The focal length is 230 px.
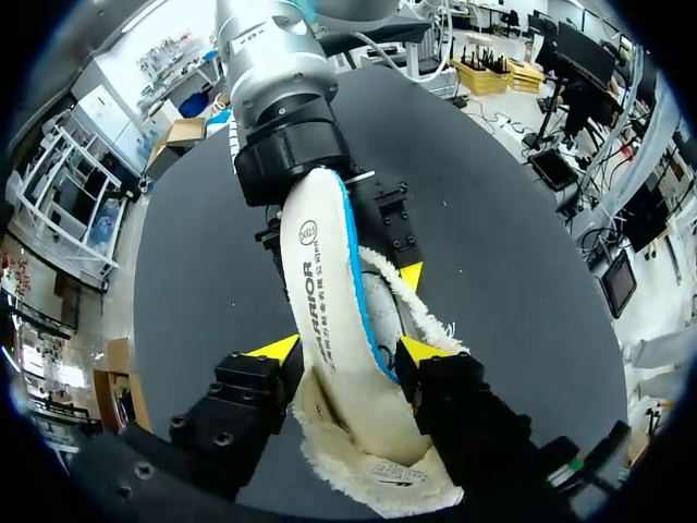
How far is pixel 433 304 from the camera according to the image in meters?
0.199

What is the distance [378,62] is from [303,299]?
205.8 centimetres

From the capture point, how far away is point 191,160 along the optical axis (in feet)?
1.373

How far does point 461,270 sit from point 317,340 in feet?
0.514

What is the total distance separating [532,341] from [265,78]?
319mm

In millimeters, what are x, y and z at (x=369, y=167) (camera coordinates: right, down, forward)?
(24, -112, 276)

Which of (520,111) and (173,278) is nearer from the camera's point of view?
(173,278)

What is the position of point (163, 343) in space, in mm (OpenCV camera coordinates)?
(-281, 133, 242)

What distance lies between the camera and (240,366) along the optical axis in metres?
0.073

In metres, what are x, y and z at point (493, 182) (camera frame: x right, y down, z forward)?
(0.176, -0.090, 0.234)

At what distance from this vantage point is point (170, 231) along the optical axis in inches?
12.98

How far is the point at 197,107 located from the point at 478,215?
13.733 ft

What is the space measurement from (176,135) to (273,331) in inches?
49.77

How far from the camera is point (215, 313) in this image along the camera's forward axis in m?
0.241

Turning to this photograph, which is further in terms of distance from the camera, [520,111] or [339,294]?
[520,111]

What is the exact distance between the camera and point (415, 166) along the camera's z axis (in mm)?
264

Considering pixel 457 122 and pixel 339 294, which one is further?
pixel 457 122

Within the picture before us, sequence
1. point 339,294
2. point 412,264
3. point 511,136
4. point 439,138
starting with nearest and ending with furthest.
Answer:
1. point 339,294
2. point 412,264
3. point 439,138
4. point 511,136

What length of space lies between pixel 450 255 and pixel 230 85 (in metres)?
0.257

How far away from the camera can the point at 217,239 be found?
28.6cm

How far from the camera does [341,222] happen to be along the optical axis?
0.093 metres

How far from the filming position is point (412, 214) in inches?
9.40

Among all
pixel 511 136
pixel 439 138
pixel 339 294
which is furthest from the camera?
pixel 511 136
